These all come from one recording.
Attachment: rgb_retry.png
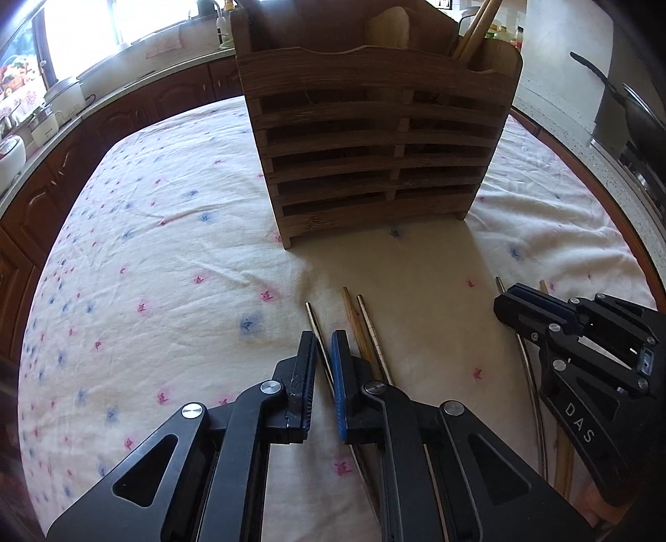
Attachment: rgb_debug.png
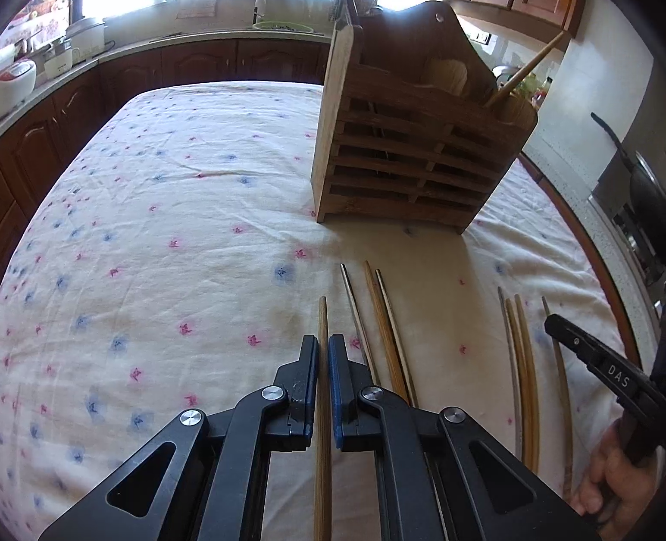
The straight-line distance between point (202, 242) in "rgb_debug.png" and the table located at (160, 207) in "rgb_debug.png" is 5.5 centimetres.
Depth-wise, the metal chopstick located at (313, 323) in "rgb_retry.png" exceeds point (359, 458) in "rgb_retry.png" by 3.8 centimetres.
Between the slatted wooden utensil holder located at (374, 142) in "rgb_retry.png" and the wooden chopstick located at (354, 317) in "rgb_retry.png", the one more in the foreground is the slatted wooden utensil holder.
